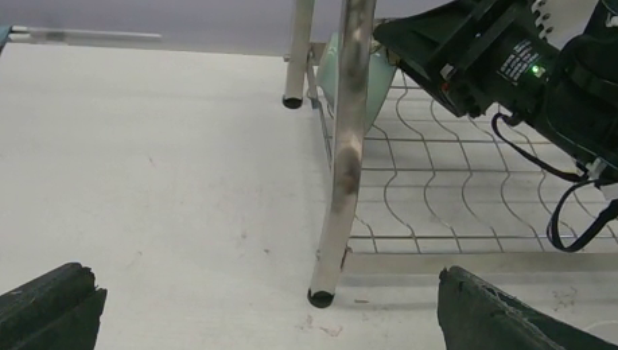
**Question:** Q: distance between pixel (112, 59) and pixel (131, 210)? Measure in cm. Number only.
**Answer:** 24.0

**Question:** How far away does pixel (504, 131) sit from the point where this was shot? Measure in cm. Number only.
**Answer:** 69.4

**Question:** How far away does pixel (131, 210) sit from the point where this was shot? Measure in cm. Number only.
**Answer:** 55.2

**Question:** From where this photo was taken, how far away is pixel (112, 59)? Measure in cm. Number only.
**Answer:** 70.4

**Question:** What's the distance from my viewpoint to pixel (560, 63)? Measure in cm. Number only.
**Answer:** 40.9

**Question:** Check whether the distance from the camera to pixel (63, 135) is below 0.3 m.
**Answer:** no

